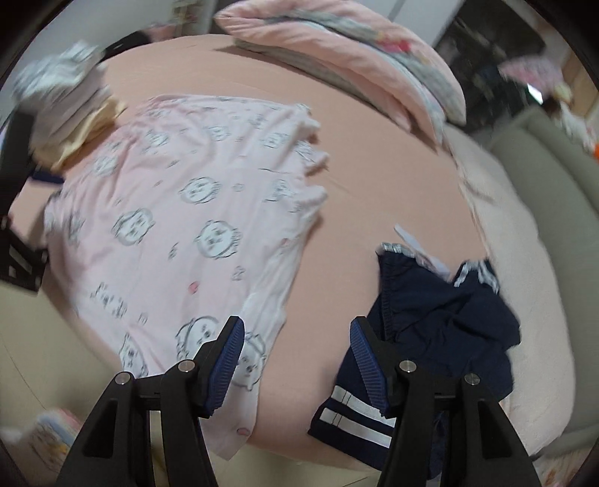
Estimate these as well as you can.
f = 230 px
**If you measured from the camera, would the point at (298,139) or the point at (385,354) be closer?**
the point at (385,354)

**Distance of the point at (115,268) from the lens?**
about 17.7 centimeters

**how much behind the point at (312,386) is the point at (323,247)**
about 8.0 centimeters

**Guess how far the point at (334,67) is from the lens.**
about 55.9 centimeters

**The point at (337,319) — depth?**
about 23.2 centimeters

